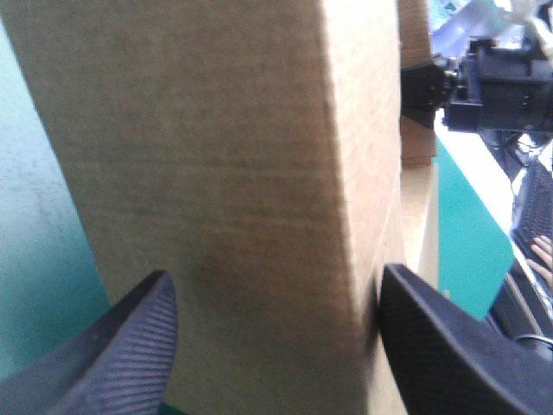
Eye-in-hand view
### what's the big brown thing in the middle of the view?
a cardboard box

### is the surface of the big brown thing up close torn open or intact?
the part that's in view looks intact.

### How far into the scene is the spot at column 440, row 386, counting from the camera?
Approximately 8.2cm

### what is distance of the spot at column 217, row 173 to the camera
Approximately 10.3cm

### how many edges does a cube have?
a cube has twelve edges.

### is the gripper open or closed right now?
it's open, with its two dark fingers spread apart.

### please estimate depth for the spot at column 29, row 382
Approximately 6.8cm

